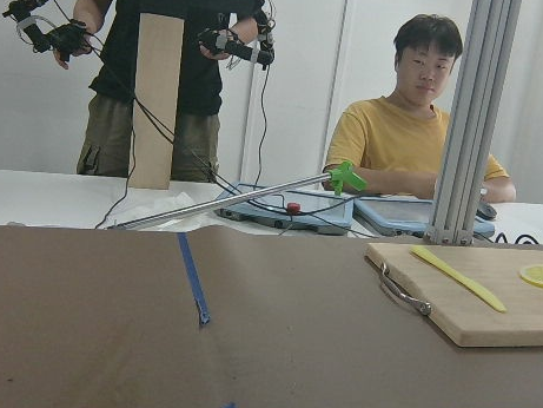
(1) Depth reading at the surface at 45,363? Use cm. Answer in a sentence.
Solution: It's about 41.8 centimetres away.
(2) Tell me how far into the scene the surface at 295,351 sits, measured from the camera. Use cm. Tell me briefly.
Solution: 47.3 centimetres from the camera.
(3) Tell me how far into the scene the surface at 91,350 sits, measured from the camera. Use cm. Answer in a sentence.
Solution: That's 44.1 centimetres.
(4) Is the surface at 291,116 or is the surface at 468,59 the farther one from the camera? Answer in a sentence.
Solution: It's the surface at 291,116.
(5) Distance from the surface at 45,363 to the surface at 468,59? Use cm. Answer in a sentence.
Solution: I'd say 62.4 centimetres.
